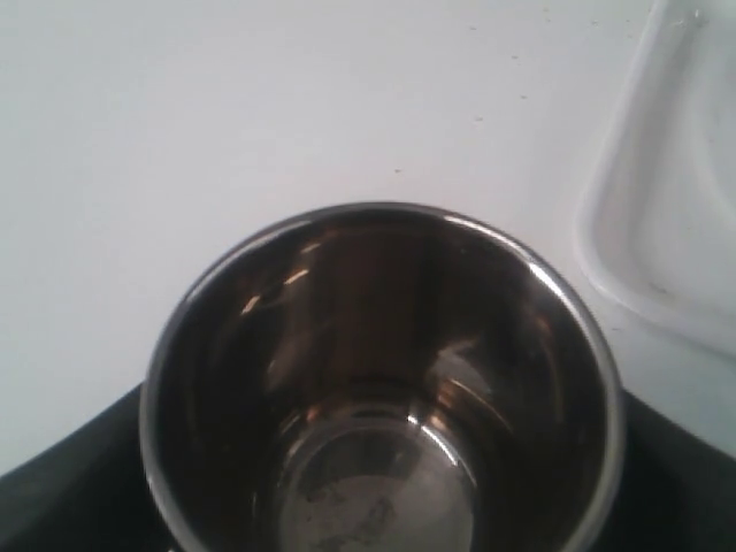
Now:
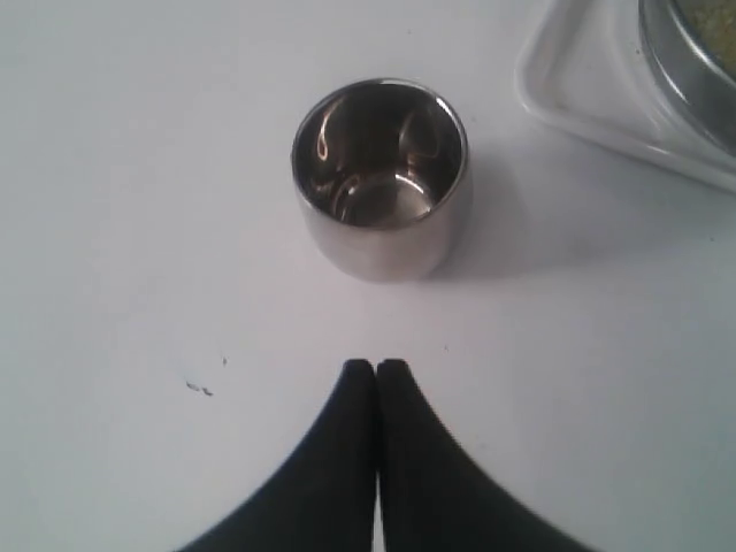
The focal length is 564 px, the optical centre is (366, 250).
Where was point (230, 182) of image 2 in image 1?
[78, 407]
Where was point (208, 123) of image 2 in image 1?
[66, 298]
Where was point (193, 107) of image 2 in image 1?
[49, 271]
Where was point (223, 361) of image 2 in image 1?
out of view
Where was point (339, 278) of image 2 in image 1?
out of view
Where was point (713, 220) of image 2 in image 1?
out of view
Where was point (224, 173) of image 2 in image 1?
[72, 389]
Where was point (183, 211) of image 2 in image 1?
out of view
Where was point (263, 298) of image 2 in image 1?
out of view
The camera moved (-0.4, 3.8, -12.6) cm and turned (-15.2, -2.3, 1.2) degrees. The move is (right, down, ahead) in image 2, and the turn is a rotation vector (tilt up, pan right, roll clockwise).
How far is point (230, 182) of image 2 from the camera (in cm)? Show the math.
Same point in image 1: (78, 407)
Lens distortion: small
Without the rotation = (78, 407) rotated by (15.2, 2.3, -1.2) degrees = (118, 257)
Shift in x = 118 − 230 = -112 px
Pixels from centre = 118 − 366 = -248 px
Depth = (focal length × move right − pixels from centre × move ahead) / shift = (564 × (-0.4) − (-248) × (-12.6)) / (-112) = (-225.6 − 3124.8) / (-112) = -3350.4 / (-112) = 29.9 cm
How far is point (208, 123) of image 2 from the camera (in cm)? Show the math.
Same point in image 1: (66, 298)
Lens distortion: small
Without the rotation = (66, 298) rotated by (15.2, 2.3, -1.2) degrees = (91, 154)
Shift in x = 91 − 208 = -117 px
Pixels from centre = 91 − 366 = -275 px
Depth = (focal length × move right − pixels from centre × move ahead) / shift = (564 × (-0.4) − (-275) × (-12.6)) / (-117) = (-225.6 − 3465) / (-117) = -3690.6 / (-117) = 31.5 cm
